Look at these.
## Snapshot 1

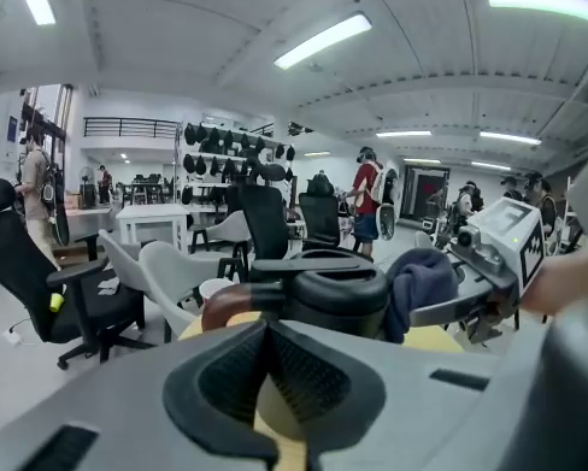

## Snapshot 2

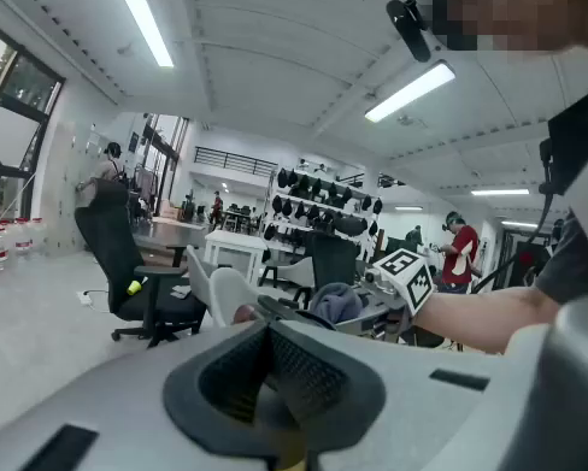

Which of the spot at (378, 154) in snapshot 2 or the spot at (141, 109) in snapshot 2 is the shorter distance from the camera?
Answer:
the spot at (141, 109) in snapshot 2
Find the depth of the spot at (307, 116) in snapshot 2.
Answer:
~9.5 feet
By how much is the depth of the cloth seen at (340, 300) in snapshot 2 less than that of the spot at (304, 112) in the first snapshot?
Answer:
11.5 feet
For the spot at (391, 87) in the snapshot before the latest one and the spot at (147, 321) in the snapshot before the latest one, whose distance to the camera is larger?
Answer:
the spot at (391, 87) in the snapshot before the latest one
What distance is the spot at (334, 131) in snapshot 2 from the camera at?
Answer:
~10.7 feet
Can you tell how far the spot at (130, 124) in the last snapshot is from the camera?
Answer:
~8.7 feet
